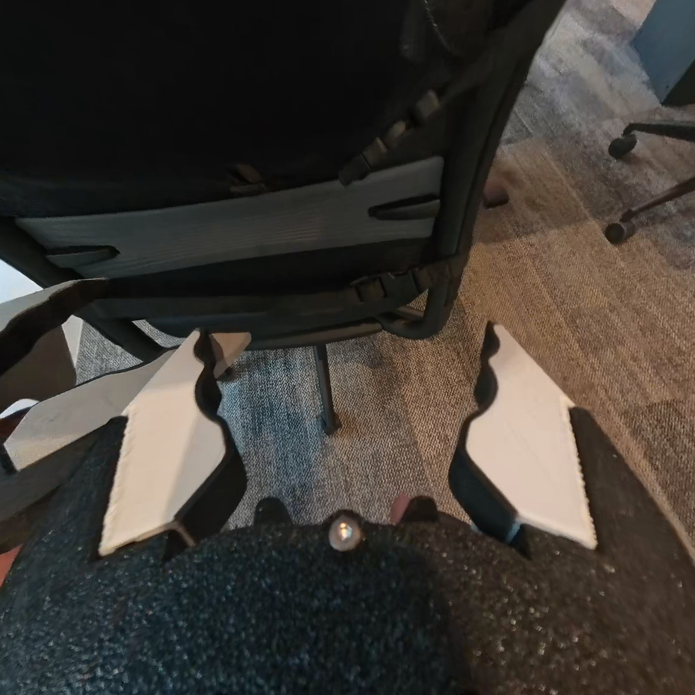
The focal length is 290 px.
the blue-grey cabinet located at (669, 49) depth: 108 centimeters
the grey-brown carpet located at (545, 338) depth value: 82 centimeters
pixel (604, 542) z distance from camera: 5 centimeters
pixel (202, 164) distance from lens: 20 centimeters
sensor-to-pixel (253, 449) distance: 78 centimeters
pixel (111, 101)-to-pixel (551, 77) depth gap: 107 centimeters
